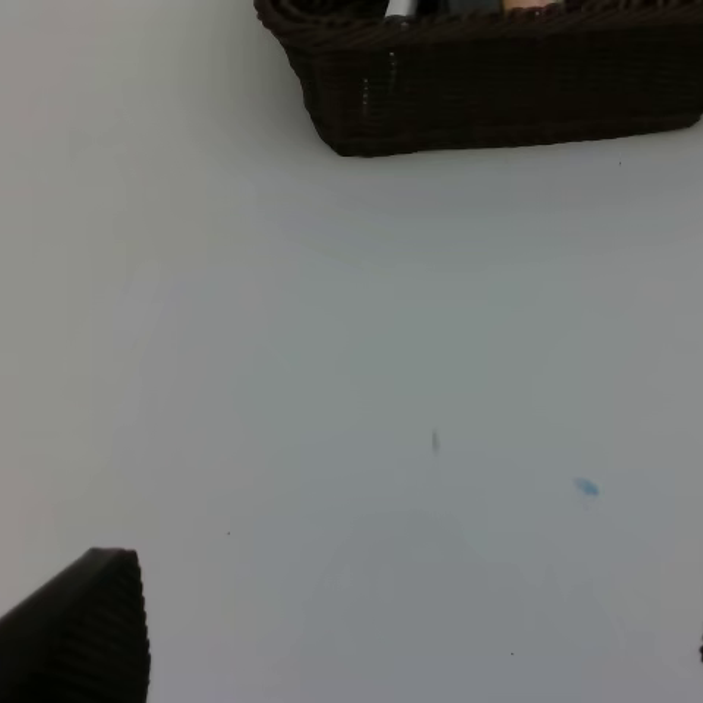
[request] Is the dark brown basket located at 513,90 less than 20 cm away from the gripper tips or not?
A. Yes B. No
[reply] B
